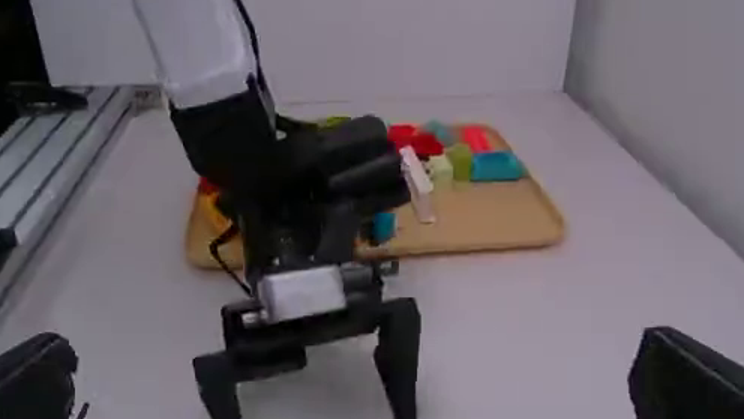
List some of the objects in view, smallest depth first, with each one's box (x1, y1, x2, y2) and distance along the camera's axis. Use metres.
wooden tray: [184, 125, 566, 269], 0.613 m
light green block: [426, 155, 454, 188], 0.646 m
blue block: [471, 152, 525, 182], 0.675 m
light green block: [446, 143, 474, 182], 0.676 m
red block: [410, 131, 444, 159], 0.694 m
blue block: [423, 120, 458, 147], 0.755 m
red block: [460, 126, 492, 153], 0.758 m

